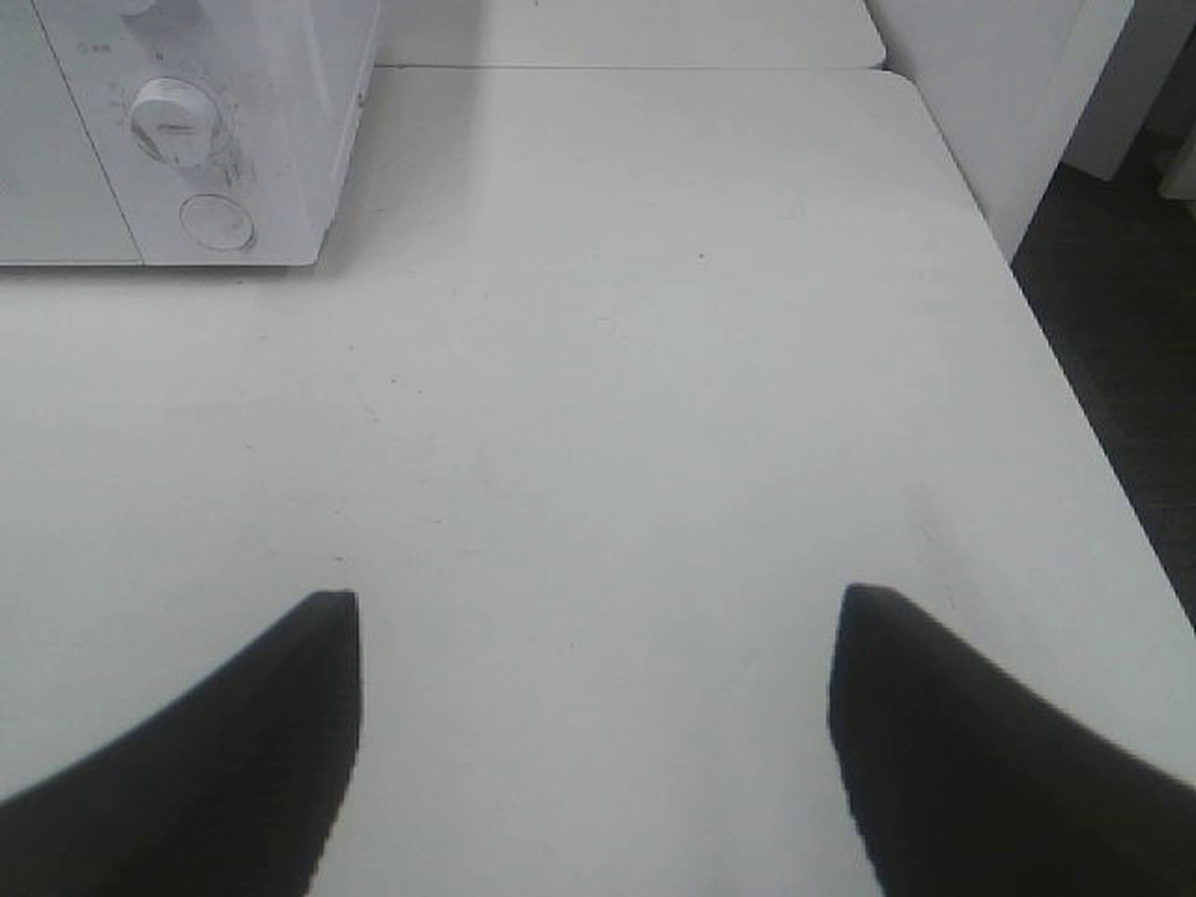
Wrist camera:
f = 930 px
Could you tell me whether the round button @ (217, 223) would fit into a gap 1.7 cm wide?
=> no
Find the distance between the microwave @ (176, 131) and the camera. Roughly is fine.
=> 43 cm
